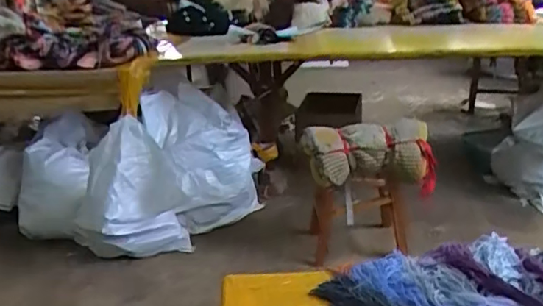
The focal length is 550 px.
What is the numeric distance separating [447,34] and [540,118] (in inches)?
22.98

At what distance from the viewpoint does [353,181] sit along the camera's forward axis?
186.2 cm

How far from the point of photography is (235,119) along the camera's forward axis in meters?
2.134

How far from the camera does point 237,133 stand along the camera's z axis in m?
2.131

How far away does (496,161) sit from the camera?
7.904 feet

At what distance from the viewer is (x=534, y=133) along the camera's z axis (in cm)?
229.7

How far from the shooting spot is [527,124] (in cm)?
233.1

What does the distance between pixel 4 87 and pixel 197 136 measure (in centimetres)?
70.5

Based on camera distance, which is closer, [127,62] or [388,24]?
[127,62]

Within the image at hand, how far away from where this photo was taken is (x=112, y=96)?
199.8 centimetres

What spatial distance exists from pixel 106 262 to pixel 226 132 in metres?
0.652

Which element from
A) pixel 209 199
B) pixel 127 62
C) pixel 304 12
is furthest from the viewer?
pixel 304 12

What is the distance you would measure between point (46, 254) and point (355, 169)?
4.029 feet

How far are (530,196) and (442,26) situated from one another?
86.8cm

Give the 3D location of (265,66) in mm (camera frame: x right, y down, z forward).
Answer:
(-22, -350, 2217)

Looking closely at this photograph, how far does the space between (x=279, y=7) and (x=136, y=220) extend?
1177mm

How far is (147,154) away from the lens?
5.748ft

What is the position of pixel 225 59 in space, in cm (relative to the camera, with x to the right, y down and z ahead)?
(-16.7, -34.1, 199.2)

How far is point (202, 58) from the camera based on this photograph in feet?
6.445

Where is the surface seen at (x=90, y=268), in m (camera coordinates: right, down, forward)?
(-0.661, 0.422, 1.995)

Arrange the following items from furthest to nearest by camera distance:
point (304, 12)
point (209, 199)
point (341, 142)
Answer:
point (304, 12), point (209, 199), point (341, 142)

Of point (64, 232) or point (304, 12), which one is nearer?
point (64, 232)

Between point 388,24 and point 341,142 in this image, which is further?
point 388,24
